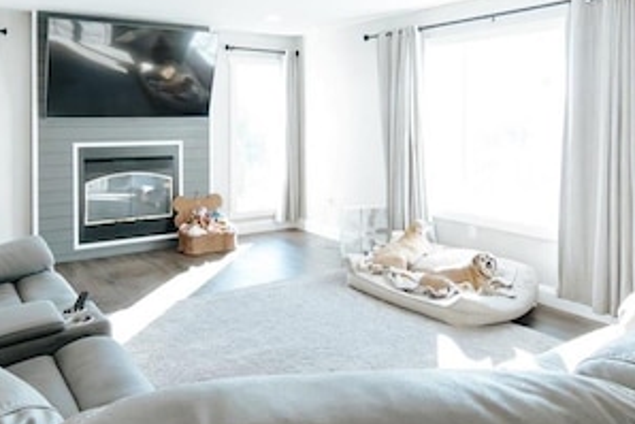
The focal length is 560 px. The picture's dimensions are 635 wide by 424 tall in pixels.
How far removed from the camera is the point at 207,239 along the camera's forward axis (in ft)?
19.3

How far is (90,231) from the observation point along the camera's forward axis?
225 inches

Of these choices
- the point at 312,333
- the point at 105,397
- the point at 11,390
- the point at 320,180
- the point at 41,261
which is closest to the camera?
the point at 11,390

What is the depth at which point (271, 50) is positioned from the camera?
21.9ft

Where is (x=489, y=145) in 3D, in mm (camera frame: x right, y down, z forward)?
(1496, -609, 4952)

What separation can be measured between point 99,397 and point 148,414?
1359 millimetres

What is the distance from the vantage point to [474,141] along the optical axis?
5075mm

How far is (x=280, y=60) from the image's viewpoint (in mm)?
6776

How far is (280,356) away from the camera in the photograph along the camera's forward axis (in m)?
3.47

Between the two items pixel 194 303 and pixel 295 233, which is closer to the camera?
pixel 194 303

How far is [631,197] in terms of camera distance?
12.0ft

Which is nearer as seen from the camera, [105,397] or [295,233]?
[105,397]

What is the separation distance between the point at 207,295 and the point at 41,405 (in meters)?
3.92

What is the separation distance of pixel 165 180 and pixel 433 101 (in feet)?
9.77

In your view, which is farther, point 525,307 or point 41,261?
point 525,307

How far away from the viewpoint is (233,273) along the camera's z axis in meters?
5.20

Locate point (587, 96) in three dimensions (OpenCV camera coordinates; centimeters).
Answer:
(187, -82, 390)

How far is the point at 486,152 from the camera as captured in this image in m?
4.98

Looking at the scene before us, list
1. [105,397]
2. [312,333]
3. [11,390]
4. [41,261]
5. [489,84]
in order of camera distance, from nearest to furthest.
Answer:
[11,390] < [105,397] < [41,261] < [312,333] < [489,84]

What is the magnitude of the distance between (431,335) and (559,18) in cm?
248

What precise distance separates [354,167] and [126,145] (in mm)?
2456

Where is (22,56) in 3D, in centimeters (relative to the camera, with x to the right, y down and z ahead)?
(-280, -149, 510)

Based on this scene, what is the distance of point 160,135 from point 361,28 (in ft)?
8.07
